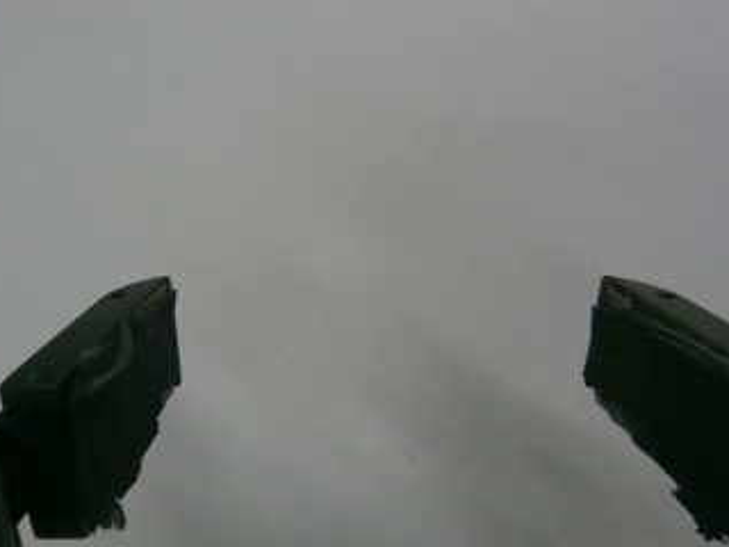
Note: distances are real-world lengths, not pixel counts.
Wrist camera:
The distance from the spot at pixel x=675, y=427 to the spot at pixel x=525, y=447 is 6.2 cm.
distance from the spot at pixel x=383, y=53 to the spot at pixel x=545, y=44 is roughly 6.3 cm
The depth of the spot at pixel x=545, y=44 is 19.4 cm.
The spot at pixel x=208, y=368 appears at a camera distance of 15.2 cm.
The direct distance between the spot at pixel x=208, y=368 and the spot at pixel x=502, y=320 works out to 9.0 cm.
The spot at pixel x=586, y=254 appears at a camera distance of 15.4 cm.
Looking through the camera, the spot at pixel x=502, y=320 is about 14.8 cm away.
